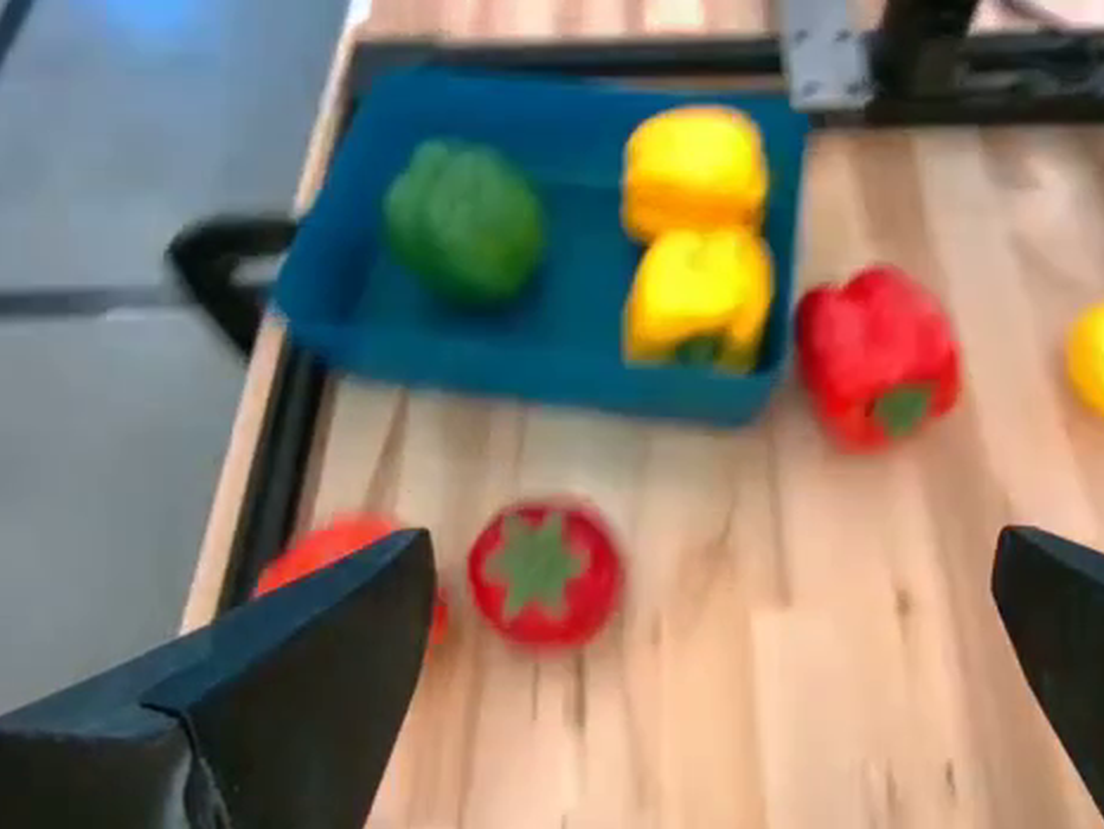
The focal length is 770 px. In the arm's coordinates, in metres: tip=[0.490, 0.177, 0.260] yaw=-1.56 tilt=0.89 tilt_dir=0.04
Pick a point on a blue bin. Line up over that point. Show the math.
Blue bin: pixel (356, 294)
Going straight down, the gripper lands at: (692, 786)
Offset right in the image ≈ -0.186 m
Offset up in the image ≈ 0.254 m
Image right, in the arm's axes = (cos(yaw), sin(yaw)) = (cos(-1.56), sin(-1.56)) = (0.011, -1.000)
Image up, in the arm's axes = (-sin(yaw), cos(yaw)) = (1.000, 0.011)
Move = offset right * image right + offset up * image up = -0.186 * (0.011, -1.000) + 0.254 * (1.000, 0.011) = (0.252, 0.189) m
Target = tip + move = (0.490, 0.177) + (0.252, 0.189) = (0.742, 0.366) m
Length of the move = sqrt(0.252^2 + 0.189^2) = 0.315 m
Lined up before the move (within 0.02 m)? 0.315 >= 0.02, so no
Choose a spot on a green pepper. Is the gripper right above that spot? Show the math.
Green pepper: pixel (465, 219)
Going straight down, the gripper lands at: (692, 786)
Offset right in the image ≈ -0.108 m
Offset up in the image ≈ 0.251 m
Image right, in the arm's axes = (cos(yaw), sin(yaw)) = (cos(-1.56), sin(-1.56)) = (0.011, -1.000)
Image up, in the arm's axes = (-sin(yaw), cos(yaw)) = (1.000, 0.011)
Move = offset right * image right + offset up * image up = -0.108 * (0.011, -1.000) + 0.251 * (1.000, 0.011) = (0.250, 0.111) m
Target = tip + move = (0.490, 0.177) + (0.250, 0.111) = (0.740, 0.288) m
Length of the move = sqrt(0.250^2 + 0.111^2) = 0.274 m
Lined up (within 0.02 m)? 0.274 >= 0.02, so no
